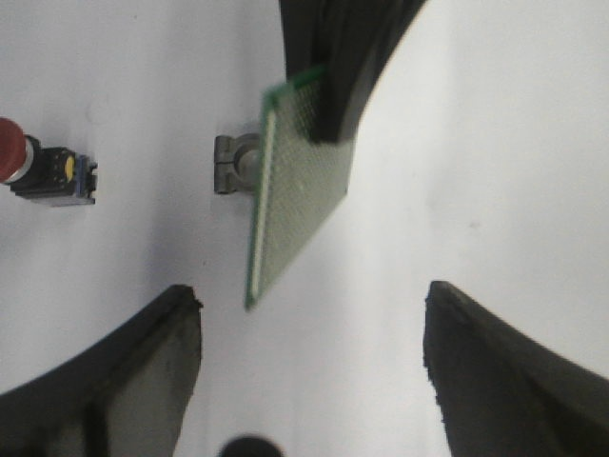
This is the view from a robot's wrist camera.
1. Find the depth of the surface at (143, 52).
I'd say 337 millimetres.
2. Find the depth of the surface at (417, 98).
I'd say 302 millimetres.
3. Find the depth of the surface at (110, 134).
I'd say 326 millimetres.
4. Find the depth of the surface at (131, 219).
I'd say 310 millimetres.
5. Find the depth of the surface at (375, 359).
I'd say 271 millimetres.
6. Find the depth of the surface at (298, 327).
I'd say 281 millimetres.
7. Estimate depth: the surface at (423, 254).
280 millimetres, roughly.
